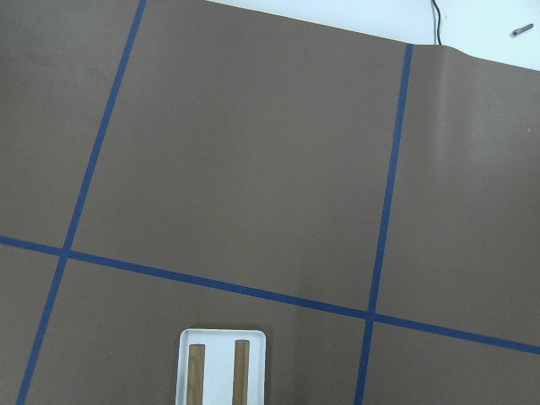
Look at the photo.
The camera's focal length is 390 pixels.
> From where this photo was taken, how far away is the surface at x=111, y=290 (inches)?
19.7 inches
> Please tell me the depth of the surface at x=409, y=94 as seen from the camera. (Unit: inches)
22.4 inches
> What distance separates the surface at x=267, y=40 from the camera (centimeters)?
57.7 centimeters
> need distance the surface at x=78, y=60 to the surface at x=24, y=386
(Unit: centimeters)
43.7 centimeters
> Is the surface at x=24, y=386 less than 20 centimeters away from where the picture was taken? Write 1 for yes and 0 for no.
0
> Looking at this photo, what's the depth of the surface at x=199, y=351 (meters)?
0.363 meters
